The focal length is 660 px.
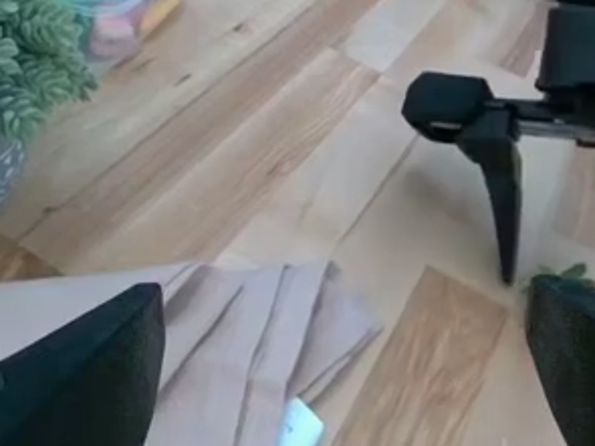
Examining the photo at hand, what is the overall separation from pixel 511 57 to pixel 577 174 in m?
0.132

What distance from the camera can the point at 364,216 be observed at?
35.5 cm

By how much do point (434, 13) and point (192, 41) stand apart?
0.218 meters

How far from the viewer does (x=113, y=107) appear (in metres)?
0.368

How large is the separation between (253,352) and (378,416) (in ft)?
0.204

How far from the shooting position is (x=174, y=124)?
372 mm

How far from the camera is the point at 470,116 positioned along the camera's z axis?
330 millimetres

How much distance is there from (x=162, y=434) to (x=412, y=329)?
0.131 metres

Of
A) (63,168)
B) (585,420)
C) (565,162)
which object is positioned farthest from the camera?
(565,162)

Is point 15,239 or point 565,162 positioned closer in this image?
point 15,239

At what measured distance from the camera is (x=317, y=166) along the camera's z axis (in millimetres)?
374

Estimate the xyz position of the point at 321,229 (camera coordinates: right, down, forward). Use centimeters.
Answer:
(1.2, 0.3, 34.2)

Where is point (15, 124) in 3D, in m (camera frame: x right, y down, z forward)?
(-0.098, -0.034, 0.222)

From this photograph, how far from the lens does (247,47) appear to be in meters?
0.440

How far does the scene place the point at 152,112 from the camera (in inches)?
14.75

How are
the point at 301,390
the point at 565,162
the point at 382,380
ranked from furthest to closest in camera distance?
the point at 565,162 > the point at 382,380 > the point at 301,390

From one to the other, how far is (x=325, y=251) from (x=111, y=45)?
0.180 meters

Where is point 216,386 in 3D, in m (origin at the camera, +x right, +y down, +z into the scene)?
(-0.030, 0.061, 0.247)

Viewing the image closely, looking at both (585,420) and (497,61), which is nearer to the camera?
(585,420)

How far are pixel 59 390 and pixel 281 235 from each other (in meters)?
0.263

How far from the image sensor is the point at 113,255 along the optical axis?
0.987ft

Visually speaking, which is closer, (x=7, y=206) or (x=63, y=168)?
(x=7, y=206)

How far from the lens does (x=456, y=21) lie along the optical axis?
0.537 metres
